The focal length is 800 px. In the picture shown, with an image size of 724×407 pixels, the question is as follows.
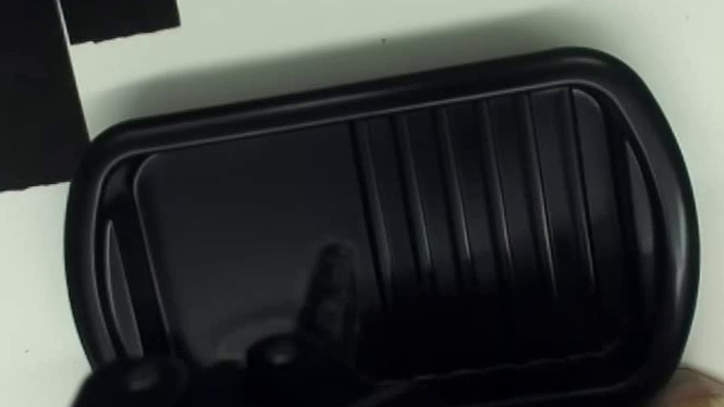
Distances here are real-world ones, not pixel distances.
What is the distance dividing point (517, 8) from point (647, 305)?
0.445 ft

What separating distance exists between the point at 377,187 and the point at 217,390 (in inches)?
9.36

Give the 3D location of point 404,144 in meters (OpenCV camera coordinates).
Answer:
(0.019, -0.026, 0.344)

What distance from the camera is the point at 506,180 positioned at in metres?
0.342

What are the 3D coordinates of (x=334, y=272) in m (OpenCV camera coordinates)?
(-0.005, 0.012, 0.142)

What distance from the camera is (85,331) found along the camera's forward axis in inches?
13.86

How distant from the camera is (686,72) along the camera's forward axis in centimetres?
32.5

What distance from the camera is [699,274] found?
344 millimetres

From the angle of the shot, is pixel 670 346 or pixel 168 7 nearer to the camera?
pixel 670 346

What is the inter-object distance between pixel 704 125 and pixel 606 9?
0.214 feet

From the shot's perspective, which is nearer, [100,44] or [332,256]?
[332,256]

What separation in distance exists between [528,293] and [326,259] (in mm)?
220

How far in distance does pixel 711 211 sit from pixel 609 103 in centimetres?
7.7

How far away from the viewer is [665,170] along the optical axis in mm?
302

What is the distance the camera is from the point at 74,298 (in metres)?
0.350

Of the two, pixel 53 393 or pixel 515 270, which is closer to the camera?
pixel 515 270

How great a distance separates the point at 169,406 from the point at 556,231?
26.3cm

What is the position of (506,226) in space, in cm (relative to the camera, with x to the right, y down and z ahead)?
(6.4, 1.0, 34.7)

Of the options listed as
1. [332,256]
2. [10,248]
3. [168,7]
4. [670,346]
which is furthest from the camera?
[10,248]

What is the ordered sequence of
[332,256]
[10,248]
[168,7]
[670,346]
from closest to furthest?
[332,256], [670,346], [168,7], [10,248]

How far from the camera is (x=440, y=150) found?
0.343 metres

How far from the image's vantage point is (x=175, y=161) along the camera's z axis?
359 millimetres

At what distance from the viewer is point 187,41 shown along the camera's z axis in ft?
1.141
